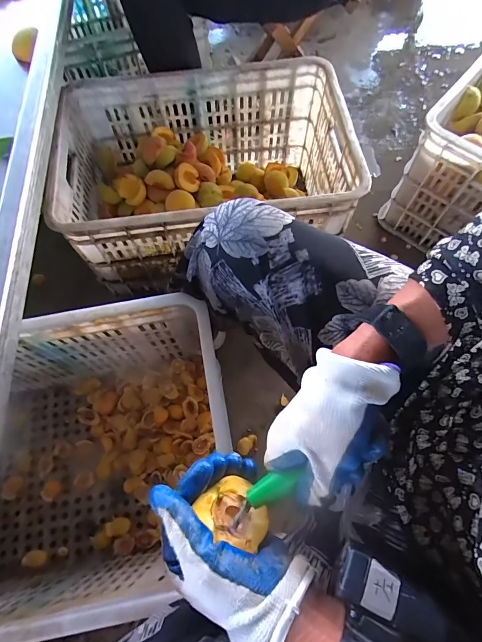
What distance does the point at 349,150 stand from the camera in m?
0.583

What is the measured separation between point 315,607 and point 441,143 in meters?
0.693

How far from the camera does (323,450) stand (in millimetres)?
242

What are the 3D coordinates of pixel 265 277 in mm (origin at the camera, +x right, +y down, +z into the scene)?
(24, -42, 335)

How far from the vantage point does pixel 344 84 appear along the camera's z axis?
1005 mm

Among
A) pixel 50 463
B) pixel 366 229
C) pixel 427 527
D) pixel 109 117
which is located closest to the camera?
pixel 427 527

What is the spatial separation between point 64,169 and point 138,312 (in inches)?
13.25

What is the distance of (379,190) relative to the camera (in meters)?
0.869

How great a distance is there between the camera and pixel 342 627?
0.757ft

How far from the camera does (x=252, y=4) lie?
71.7 centimetres

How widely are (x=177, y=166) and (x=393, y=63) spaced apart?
0.846 m

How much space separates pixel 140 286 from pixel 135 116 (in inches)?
14.31

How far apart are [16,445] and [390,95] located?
50.82 inches

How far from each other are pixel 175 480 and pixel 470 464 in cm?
46.9

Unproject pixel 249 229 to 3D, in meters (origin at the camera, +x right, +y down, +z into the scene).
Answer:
(0.008, -0.088, 0.328)

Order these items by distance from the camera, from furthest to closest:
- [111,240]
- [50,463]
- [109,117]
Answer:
1. [109,117]
2. [50,463]
3. [111,240]

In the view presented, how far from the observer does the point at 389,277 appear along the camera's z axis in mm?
349

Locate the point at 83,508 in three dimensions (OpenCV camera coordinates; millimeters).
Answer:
(-286, 340, 625)

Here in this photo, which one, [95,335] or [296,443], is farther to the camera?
[95,335]

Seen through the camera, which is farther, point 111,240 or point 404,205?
point 404,205

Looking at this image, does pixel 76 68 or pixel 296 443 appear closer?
pixel 296 443

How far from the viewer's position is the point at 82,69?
80.9 centimetres

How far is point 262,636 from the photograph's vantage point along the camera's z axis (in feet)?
0.704
